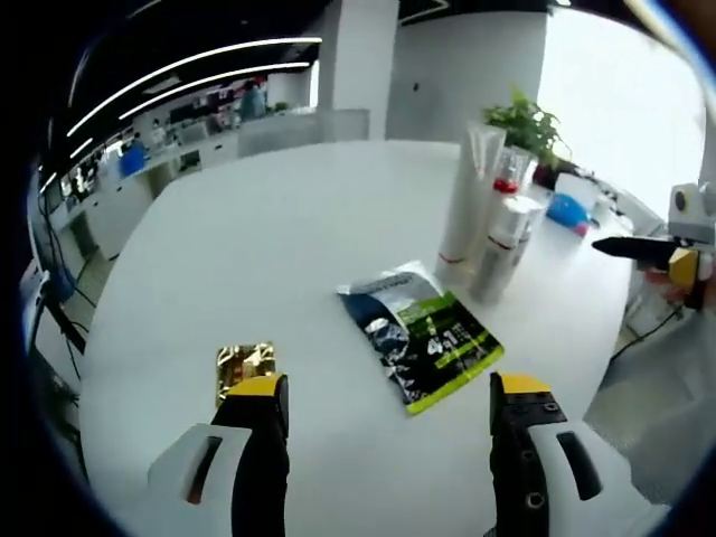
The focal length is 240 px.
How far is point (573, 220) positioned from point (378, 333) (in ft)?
1.929

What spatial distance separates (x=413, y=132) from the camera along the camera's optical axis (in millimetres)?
2770

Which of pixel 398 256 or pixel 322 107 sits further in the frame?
pixel 322 107

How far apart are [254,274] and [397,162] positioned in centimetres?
59.5

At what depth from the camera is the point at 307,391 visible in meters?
0.173

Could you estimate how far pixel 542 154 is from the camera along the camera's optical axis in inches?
27.05

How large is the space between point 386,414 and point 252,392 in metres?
0.117

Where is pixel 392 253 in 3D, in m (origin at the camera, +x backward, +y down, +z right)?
(-0.322, -0.030, 0.015)

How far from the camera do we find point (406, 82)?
2382 millimetres

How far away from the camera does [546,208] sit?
21.95 inches

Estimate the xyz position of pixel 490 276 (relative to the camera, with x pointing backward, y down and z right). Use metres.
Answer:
(-0.234, 0.002, 0.116)

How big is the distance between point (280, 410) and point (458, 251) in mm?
229

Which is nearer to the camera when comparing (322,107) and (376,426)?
(376,426)

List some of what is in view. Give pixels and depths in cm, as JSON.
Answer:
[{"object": "small gold foil packet", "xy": [245, 367], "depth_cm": 17.9}, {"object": "flat silver-and-green sachet", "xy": [426, 337], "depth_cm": 21.9}, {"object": "round white tabletop", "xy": [279, 224], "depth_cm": 36.4}]

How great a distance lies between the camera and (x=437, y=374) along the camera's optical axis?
191mm

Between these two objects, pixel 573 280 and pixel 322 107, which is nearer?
pixel 573 280

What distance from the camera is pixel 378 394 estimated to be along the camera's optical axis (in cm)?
17.7

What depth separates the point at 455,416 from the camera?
164mm
